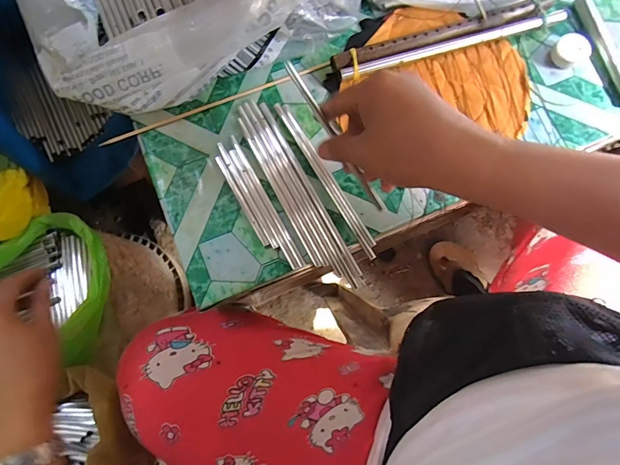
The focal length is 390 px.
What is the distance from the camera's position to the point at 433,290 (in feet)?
3.10

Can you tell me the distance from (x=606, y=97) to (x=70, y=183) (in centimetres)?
60.6

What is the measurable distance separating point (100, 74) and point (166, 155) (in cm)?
8.5

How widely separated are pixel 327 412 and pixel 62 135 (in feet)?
1.53

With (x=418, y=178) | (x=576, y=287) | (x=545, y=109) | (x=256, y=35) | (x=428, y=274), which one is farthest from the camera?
(x=428, y=274)

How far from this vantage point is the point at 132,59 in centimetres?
30.5

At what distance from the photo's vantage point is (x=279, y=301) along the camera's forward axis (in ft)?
3.00

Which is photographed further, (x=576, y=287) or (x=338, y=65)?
(x=576, y=287)

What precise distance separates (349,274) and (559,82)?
0.950ft

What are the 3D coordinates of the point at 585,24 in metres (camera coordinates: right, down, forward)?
(0.278, -0.211, 0.405)

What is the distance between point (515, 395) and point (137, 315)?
49.3cm

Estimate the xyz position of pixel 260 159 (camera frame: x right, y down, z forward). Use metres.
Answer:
(-0.047, -0.069, 0.360)

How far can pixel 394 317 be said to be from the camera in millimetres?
548

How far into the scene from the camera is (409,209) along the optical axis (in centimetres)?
36.1

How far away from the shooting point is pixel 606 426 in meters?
0.21

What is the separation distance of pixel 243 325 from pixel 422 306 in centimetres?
26.7

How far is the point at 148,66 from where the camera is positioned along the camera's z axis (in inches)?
12.11

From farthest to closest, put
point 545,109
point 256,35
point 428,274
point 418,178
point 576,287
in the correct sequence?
point 428,274, point 576,287, point 545,109, point 256,35, point 418,178

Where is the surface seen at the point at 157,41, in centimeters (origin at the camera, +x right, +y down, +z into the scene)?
(-12.3, -15.3, 30.0)

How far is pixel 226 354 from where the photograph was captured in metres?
0.36

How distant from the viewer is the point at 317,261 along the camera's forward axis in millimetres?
344

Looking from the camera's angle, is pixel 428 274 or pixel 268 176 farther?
pixel 428 274

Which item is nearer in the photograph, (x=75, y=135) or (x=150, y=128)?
(x=150, y=128)
